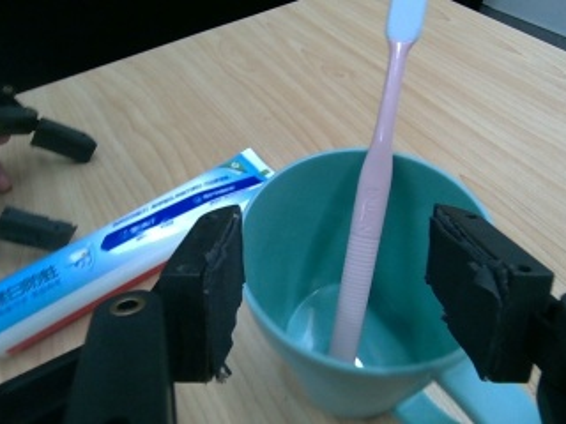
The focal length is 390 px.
depth from camera for the toothbrush seen at (367,212) The depth is 142 millimeters.
How far is point (540,257) to the toothbrush seen at (367,212)? About 151 millimeters, straight-line.
Find the depth of point (540,257). Its depth is about 224 millimeters.
